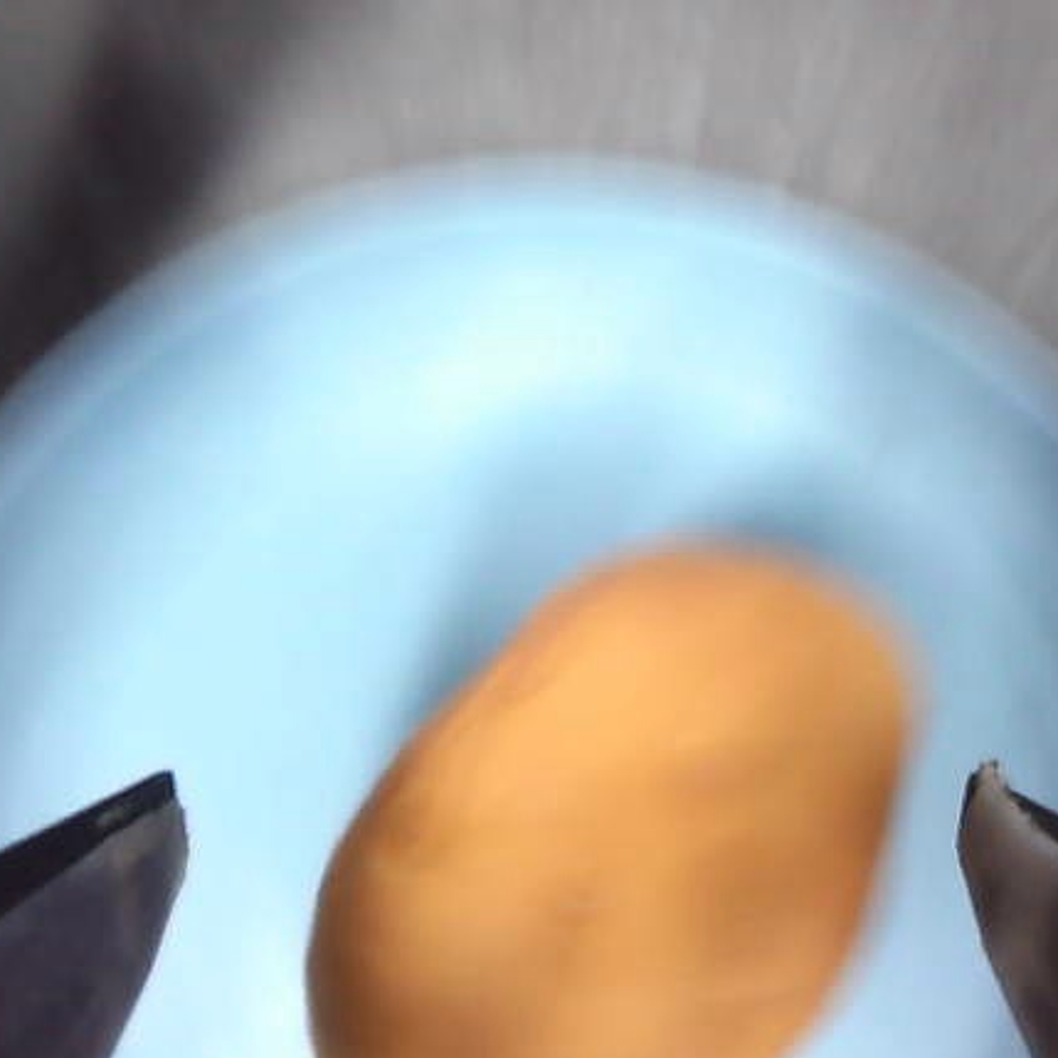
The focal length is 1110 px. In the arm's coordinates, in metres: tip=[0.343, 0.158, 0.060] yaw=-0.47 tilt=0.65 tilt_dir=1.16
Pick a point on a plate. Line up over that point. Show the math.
Plate: pixel (388, 420)
Spot straight below the gripper: (576, 802)
Gap right in the picture ≈ -0.031 m
Gap up in the picture ≈ 0.064 m
Picture right, in the arm's axes = (cos(yaw), sin(yaw)) = (cos(-0.47), sin(-0.47)) = (0.892, -0.453)
Picture up, in the arm's axes = (-sin(yaw), cos(yaw)) = (0.453, 0.892)
Move = gap right * picture right + gap up * picture up = -0.031 * (0.892, -0.453) + 0.064 * (0.453, 0.892) = (0.001, 0.071) m
Target = tip + move = (0.343, 0.158) + (0.001, 0.071) = (0.344, 0.229) m
Length of the move = sqrt(0.001^2 + 0.071^2) = 0.071 m
Already lined up (within 0.02 m)? 0.071 >= 0.02, so no
